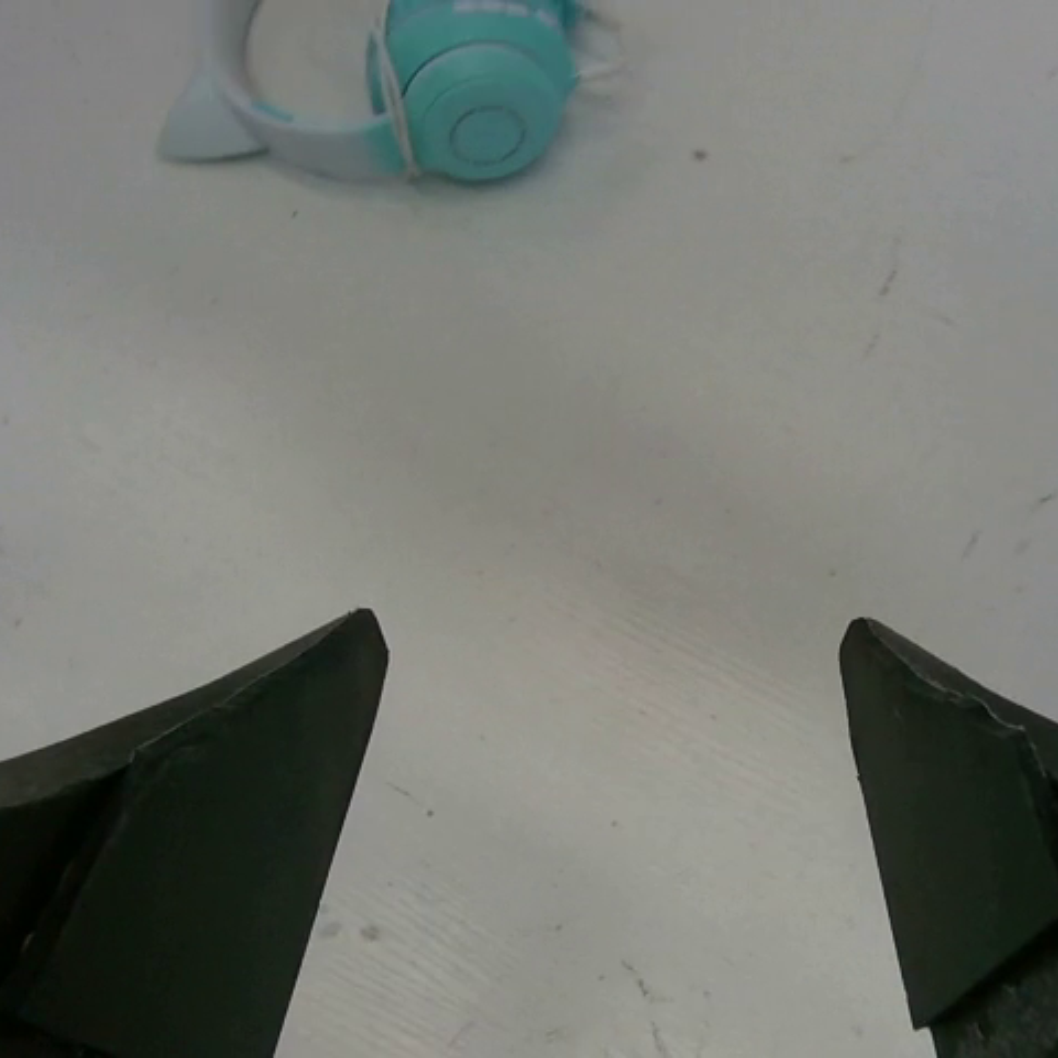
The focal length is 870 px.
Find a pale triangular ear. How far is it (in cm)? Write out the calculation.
Pixel: (201, 131)
Edges: (169, 158), (232, 110)
Size in the image = sqrt((232 - 169)^2 + (158 - 110)^2) = 79 px
Actual size ≈ 3.7 cm
Distance = focal length * actual size / size in the image = 870 * 3.7 / 79 = 40.7 cm
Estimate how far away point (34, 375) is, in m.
0.372
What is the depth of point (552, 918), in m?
0.334
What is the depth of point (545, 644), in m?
0.360
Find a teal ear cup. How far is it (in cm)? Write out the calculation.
Pixel: (486, 76)
Edges: (402, 90), (571, 90)
Size in the image = 571 - 402 = 169 px
Actual size ≈ 7.3 cm
Distance = focal length * actual size / size in the image = 870 * 7.3 / 169 = 37.6 cm
